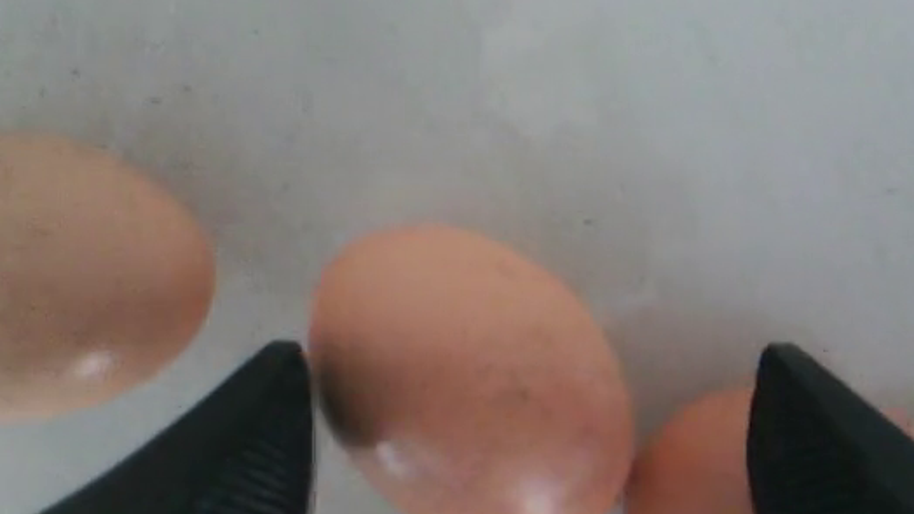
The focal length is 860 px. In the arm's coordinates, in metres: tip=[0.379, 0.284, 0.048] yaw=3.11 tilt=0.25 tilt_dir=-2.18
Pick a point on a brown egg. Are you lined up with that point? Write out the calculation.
Brown egg: pixel (477, 396)
Spot straight below the gripper: (537, 401)
Offset right in the image: about -0.009 m
Offset up in the image: about 0.004 m
Image right, in the arm's axes = (cos(yaw), sin(yaw)) = (cos(3.11), sin(3.11)) = (-1.000, 0.032)
Image up, in the arm's axes = (-sin(yaw), cos(yaw)) = (-0.032, -1.000)
Move = offset right * image right + offset up * image up = -0.009 * (-1.000, 0.032) + 0.004 * (-0.032, -1.000) = (0.009, -0.004) m
New position = tip + move = (0.379, 0.284) + (0.009, -0.004) = (0.388, 0.280) m
Length of the move = sqrt(0.009^2 + (-0.004)^2) = 0.010 m
Lined up (within 0.02 m)? 0.010 < 0.02, so yes
